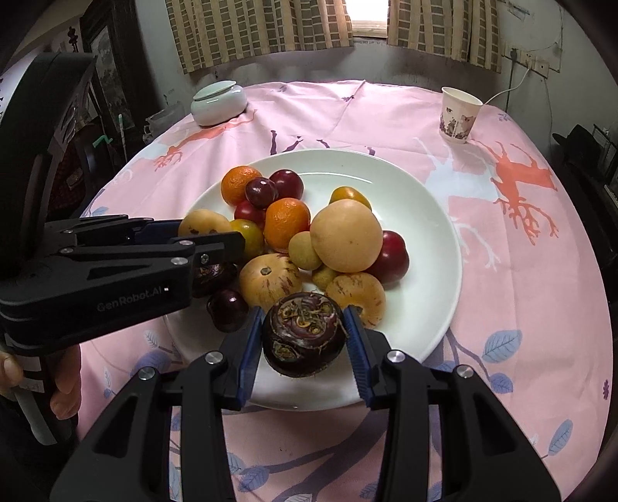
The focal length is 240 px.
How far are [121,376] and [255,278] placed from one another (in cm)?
17.7

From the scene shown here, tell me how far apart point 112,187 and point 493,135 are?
0.776 metres

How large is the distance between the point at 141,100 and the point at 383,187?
68.74 inches

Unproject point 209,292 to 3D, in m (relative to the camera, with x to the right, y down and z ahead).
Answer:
(-0.074, 0.031, 0.172)

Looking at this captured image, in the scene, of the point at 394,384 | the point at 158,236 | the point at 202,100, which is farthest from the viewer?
the point at 202,100

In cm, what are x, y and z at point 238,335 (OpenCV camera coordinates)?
(-2.8, 3.5, 9.4)

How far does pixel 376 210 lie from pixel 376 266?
8.9 centimetres

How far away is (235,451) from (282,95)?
644mm

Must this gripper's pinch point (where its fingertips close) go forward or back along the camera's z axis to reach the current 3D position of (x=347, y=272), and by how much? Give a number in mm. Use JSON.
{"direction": "forward", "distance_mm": 21}

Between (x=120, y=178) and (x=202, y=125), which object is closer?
(x=120, y=178)

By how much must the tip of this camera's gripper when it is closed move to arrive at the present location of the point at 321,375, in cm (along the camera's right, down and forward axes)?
(1.0, 4.6, 1.5)

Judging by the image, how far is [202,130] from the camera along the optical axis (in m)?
0.467

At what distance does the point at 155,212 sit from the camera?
0.294 m

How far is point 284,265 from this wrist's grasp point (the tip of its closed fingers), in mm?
48

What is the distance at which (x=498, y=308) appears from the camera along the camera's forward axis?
0.151 meters

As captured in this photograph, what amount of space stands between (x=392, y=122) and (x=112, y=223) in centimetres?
42.7

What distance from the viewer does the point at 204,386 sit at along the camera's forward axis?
0.062 metres

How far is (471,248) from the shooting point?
0.191 m

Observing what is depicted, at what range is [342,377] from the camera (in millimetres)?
140

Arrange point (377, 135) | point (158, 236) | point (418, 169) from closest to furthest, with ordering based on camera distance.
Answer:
point (158, 236) → point (418, 169) → point (377, 135)

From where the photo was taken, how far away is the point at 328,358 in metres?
0.100

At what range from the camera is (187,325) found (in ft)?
0.538

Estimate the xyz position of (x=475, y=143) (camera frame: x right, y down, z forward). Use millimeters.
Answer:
(288, -184, 294)

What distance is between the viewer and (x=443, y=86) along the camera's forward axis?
71.5cm

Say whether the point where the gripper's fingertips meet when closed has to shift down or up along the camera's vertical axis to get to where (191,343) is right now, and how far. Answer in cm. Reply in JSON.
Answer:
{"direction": "down", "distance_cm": 2.9}

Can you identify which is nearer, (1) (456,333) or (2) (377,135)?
(1) (456,333)

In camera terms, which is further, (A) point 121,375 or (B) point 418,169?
(B) point 418,169
